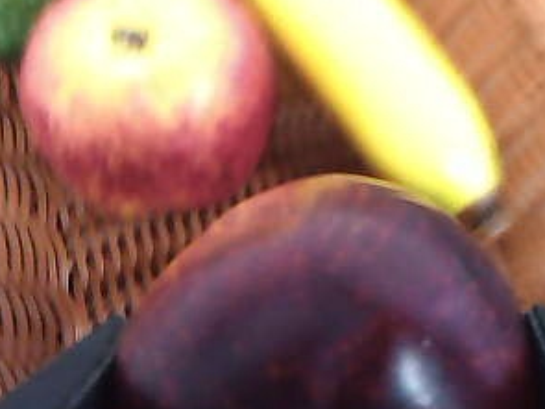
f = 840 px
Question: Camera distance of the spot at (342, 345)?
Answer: Approximately 3.5 inches

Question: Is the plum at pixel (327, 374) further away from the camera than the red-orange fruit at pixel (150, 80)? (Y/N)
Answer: N

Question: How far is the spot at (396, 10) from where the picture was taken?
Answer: Approximately 9.9 inches

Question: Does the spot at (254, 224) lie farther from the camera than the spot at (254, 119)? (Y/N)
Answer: N

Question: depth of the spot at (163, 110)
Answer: Approximately 8.4 inches

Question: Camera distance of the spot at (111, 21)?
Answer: Approximately 8.6 inches

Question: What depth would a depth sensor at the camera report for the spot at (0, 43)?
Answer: Approximately 10.1 inches

